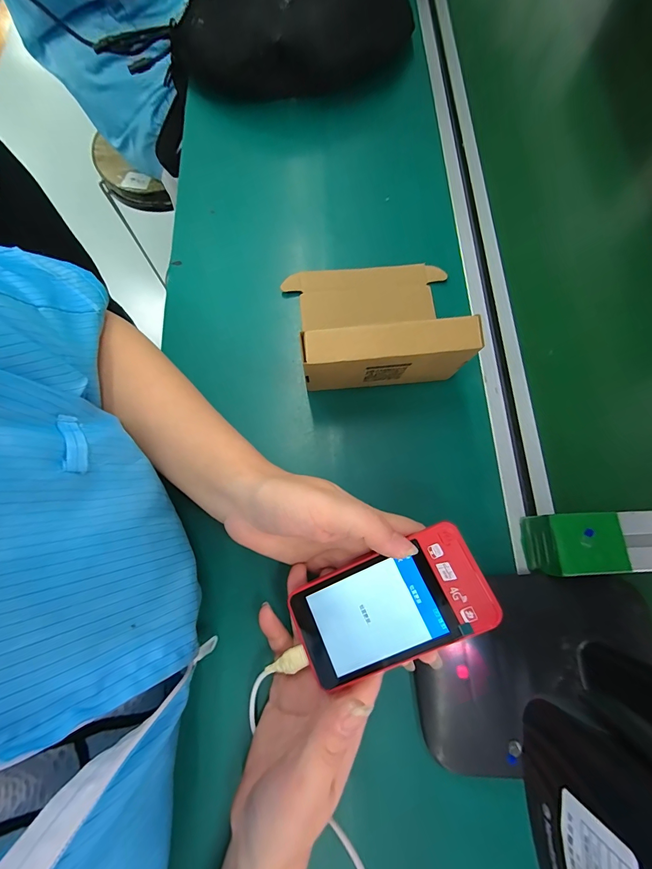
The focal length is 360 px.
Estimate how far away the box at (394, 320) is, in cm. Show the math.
Edges: (300, 332), (480, 318)
True span ≈ 15.2 cm
Apparent span = √((480 - 300)² + (332 - 318)²) = 181 px
Depth = focal length · true span / apparent span = 360 · 15.2 / 181 = 30.2 cm
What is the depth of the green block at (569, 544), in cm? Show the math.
Edges: (522, 547), (624, 541)
True span ≈ 7.6 cm
Apparent span = √((624 - 522)² + (547 - 541)²) = 102 px
Depth = focal length · true span / apparent span = 360 · 7.6 / 102 = 26.8 cm
